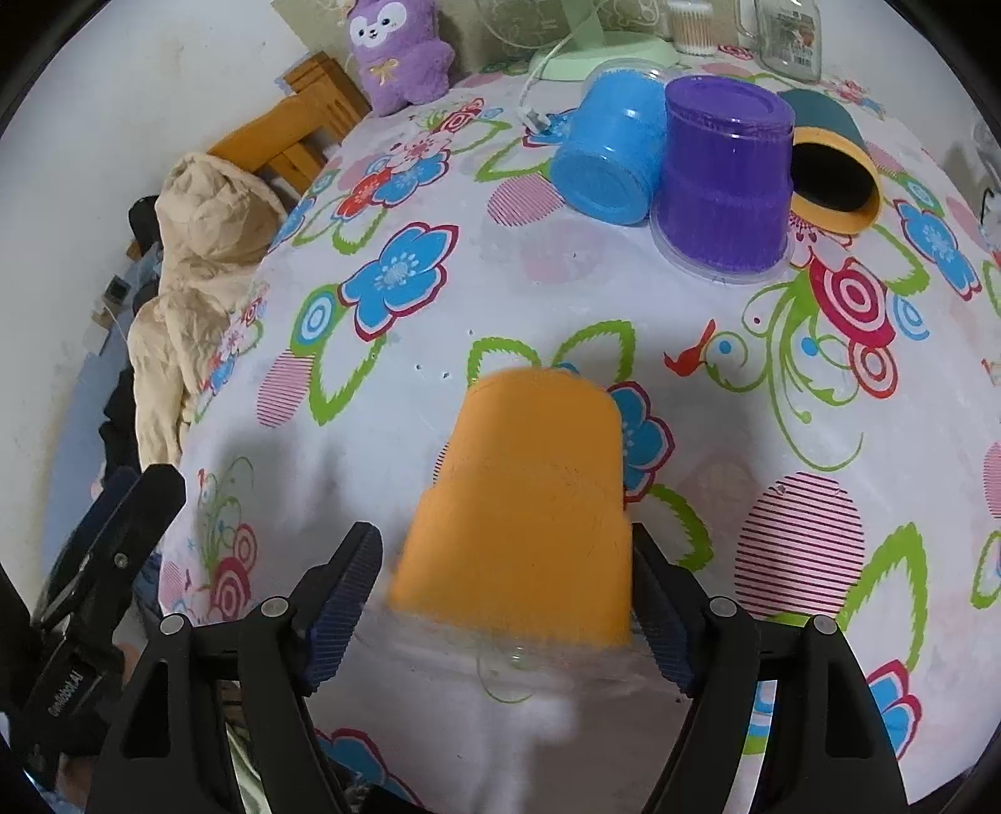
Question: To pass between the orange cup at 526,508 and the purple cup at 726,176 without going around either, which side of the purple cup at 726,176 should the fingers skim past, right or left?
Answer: left

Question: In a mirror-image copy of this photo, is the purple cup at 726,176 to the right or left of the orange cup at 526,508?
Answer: left

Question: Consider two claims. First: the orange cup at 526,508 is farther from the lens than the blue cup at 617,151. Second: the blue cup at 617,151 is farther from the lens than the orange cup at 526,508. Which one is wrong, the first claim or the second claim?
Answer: the first claim

